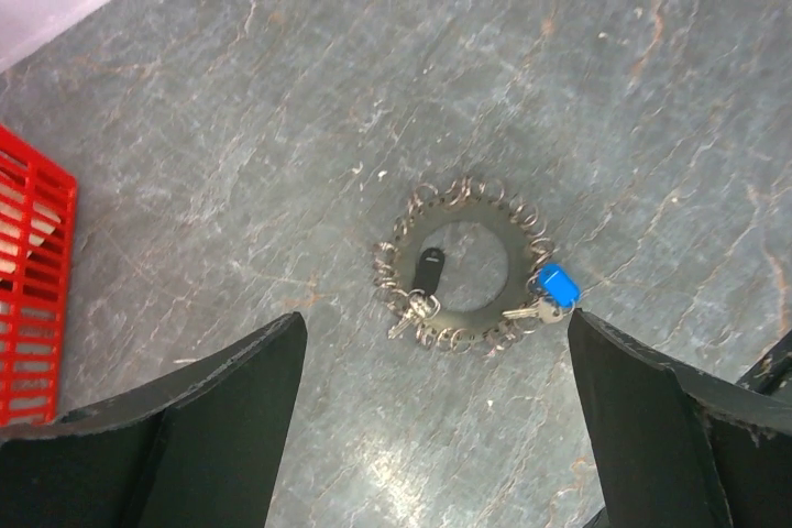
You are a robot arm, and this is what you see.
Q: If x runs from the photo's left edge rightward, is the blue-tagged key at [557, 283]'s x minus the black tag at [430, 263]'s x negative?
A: no
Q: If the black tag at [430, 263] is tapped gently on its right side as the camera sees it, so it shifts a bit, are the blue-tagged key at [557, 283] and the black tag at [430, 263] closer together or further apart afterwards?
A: further apart
